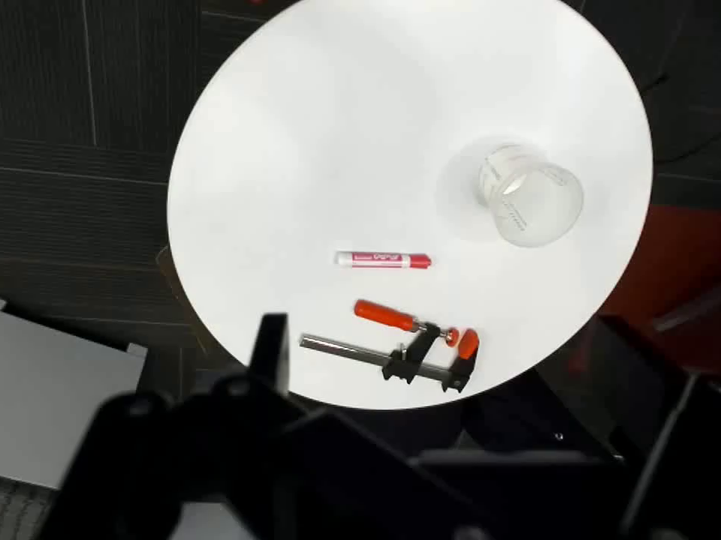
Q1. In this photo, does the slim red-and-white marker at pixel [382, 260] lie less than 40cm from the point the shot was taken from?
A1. nope

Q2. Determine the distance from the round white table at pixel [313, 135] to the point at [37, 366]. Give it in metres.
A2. about 1.065m

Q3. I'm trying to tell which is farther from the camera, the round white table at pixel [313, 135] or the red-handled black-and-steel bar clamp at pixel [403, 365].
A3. the red-handled black-and-steel bar clamp

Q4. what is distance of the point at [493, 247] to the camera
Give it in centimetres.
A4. about 73.1cm

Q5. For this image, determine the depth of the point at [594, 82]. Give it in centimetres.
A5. about 63.2cm

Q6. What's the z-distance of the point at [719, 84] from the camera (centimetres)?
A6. about 145.5cm

